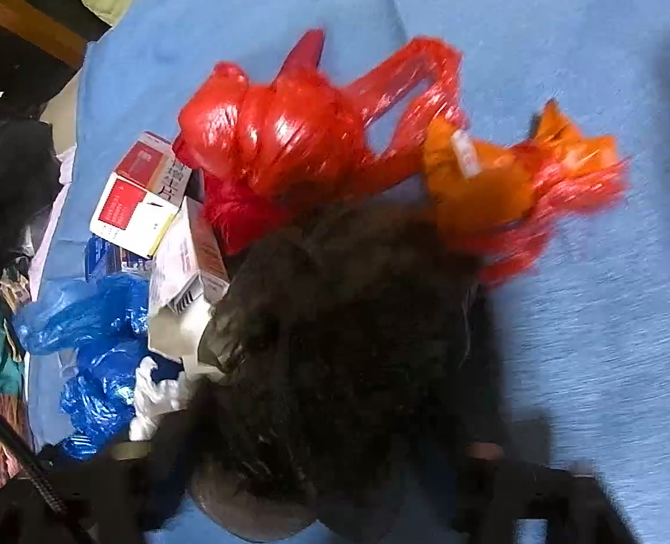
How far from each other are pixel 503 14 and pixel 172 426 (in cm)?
22.0

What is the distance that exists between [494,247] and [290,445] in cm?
8.3

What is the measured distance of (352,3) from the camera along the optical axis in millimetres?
185

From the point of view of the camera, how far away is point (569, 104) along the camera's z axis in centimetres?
10.5

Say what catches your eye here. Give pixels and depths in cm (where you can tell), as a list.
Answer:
- black bag [332,340]: 9.2 cm
- blue bag [89,335]
- orange wrapper [484,183]
- red bag [280,136]

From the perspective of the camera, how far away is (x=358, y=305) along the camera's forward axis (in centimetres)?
9.5

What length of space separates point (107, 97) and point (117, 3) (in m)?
0.539

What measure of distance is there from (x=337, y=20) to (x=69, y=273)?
314mm

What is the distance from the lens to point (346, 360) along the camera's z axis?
3.54 inches

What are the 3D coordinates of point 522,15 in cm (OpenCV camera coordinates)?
(9.6, -12.7, 12.6)

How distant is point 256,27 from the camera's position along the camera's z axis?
24.6 centimetres

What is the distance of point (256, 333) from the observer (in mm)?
97

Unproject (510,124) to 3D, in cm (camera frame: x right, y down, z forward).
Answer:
(6.7, -5.5, 11.5)

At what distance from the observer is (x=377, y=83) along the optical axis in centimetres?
13.8

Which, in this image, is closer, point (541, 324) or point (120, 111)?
point (541, 324)

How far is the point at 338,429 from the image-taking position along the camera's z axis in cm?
8.5

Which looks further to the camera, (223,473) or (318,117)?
(318,117)

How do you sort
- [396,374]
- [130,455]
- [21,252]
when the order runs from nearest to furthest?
[130,455]
[396,374]
[21,252]
